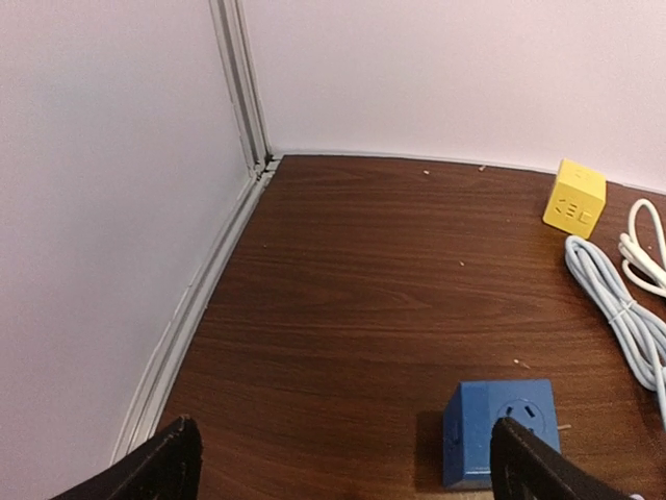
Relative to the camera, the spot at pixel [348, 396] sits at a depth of 246 mm.
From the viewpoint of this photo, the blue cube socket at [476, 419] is 170 mm away.
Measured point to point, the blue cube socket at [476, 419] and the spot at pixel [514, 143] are 399 mm apart.
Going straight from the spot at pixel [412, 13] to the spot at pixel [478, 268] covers 306 mm.
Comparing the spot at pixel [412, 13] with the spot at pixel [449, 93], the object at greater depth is the spot at pixel [449, 93].
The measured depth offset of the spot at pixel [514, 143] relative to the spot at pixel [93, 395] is 221 mm.
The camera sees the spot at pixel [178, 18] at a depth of 284 mm.
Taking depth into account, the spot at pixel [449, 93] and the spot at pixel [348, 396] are 380 mm apart.
